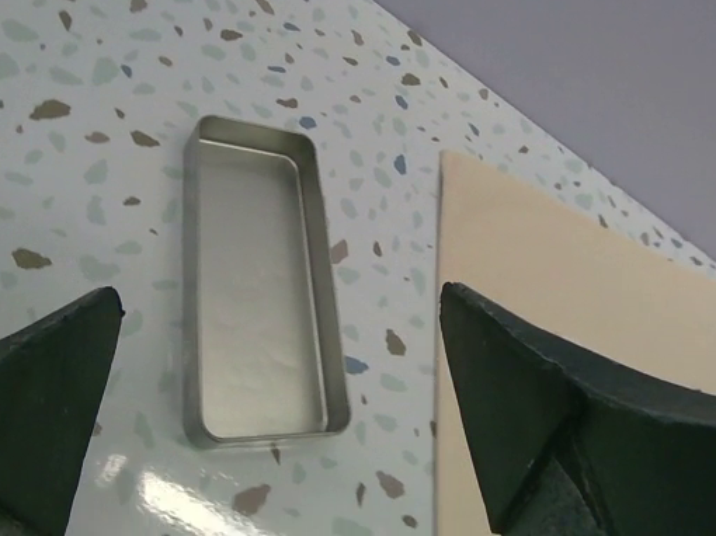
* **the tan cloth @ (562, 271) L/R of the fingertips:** right
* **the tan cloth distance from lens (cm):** 49
